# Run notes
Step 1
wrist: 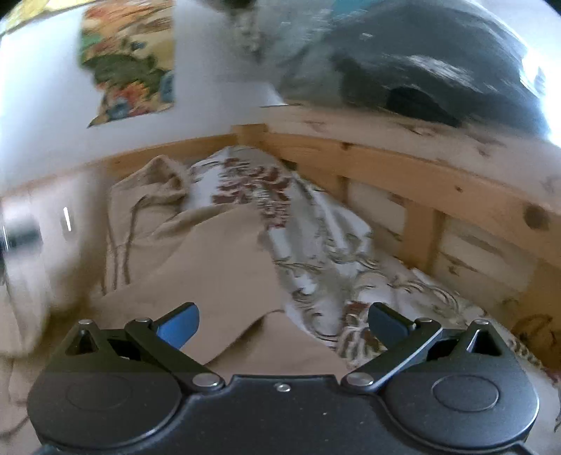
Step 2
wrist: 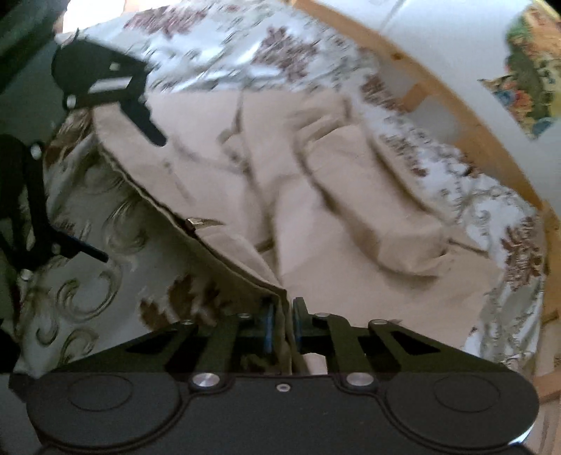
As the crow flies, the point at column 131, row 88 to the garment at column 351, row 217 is 284 millimeters.
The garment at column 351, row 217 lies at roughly 330 millimeters from the camera.
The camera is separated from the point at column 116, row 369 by 52 millimeters.
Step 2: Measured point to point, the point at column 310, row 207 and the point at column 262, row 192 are 67 millimeters apart.
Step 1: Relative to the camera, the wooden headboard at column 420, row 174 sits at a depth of 285 millimeters.
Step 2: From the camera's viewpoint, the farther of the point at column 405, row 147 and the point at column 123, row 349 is the point at column 405, row 147.
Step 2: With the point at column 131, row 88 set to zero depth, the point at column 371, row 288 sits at 178 millimeters.
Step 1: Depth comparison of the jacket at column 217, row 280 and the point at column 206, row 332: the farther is the jacket at column 217, row 280.
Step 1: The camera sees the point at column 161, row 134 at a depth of 588 millimeters.
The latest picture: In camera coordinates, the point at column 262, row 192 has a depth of 313 millimeters.
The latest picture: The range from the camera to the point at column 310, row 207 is 336 millimeters.
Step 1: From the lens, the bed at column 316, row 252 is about 394 millimeters away.
